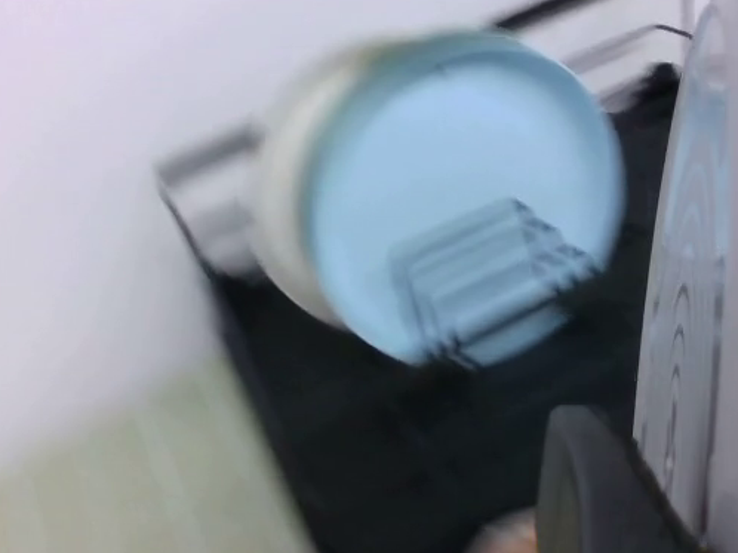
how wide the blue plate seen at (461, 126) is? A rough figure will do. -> I'd put it at 19 cm.
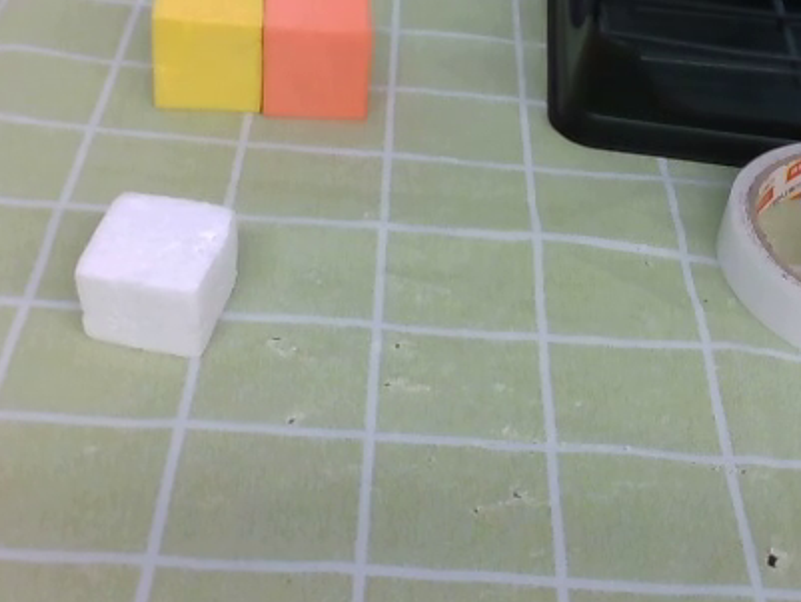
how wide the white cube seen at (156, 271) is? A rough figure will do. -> I'd put it at 4 cm.
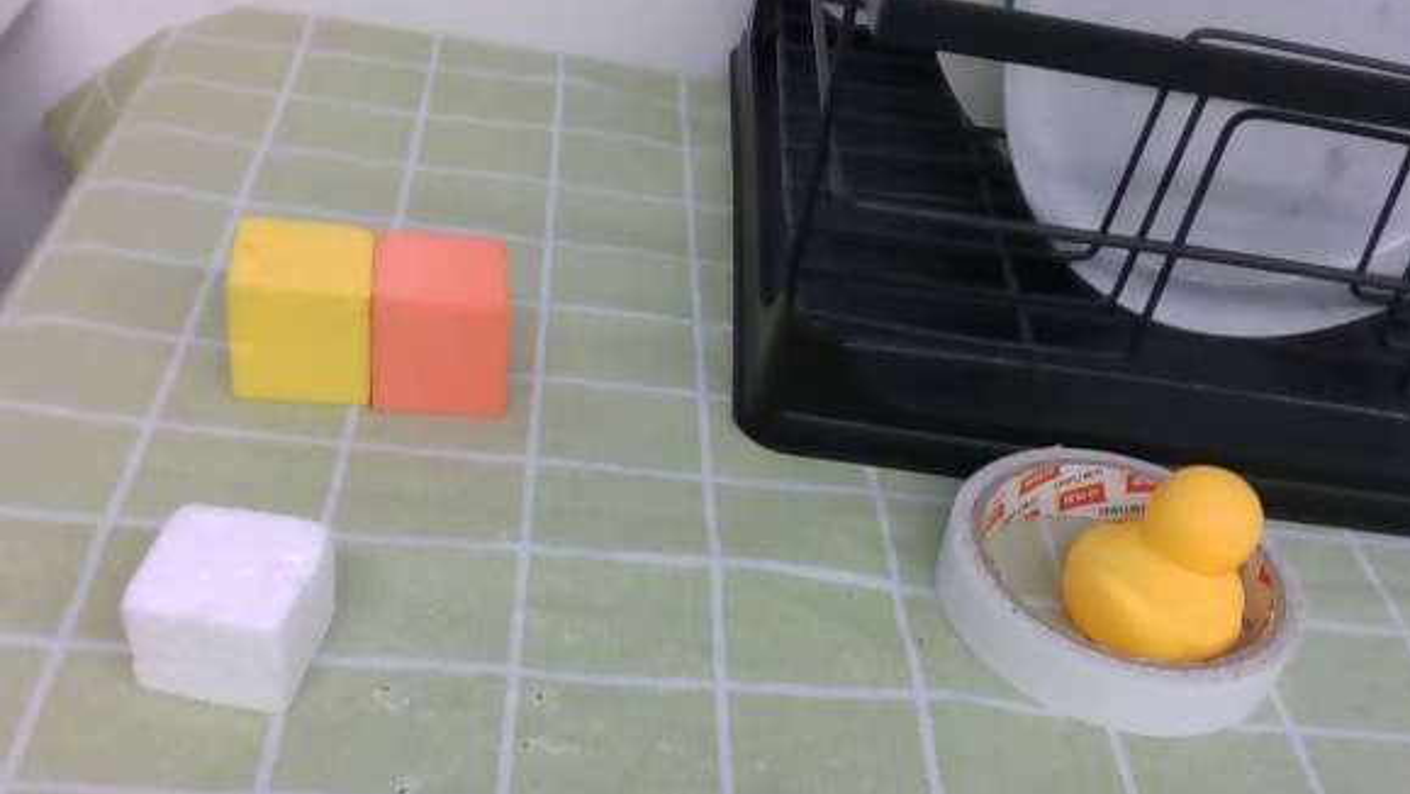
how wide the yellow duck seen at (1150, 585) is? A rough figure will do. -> I'd put it at 4 cm.
